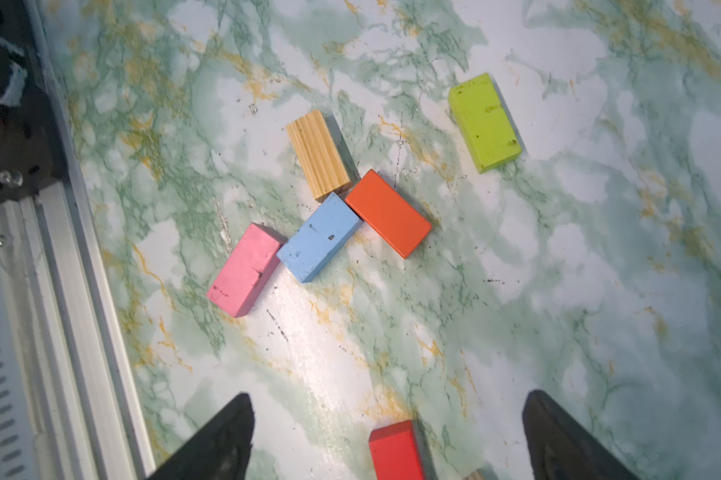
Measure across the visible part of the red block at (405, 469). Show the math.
Real size ~ 3.0 cm
Opposite edges: (377, 477), (421, 465)
Size in the image = sqrt((421 - 377)**2 + (477 - 465)**2) = 46 px
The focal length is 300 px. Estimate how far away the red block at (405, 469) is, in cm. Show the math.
Depth = focal length * real size / size in the image = 300 * 3.0 / 46 = 19.6 cm
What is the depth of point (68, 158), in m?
0.263
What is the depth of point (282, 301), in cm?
22.9
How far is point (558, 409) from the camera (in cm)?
8.4
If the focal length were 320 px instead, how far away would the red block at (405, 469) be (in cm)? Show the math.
Depth = focal length * real size / size in the image = 320 * 3.0 / 46 = 20.9 cm
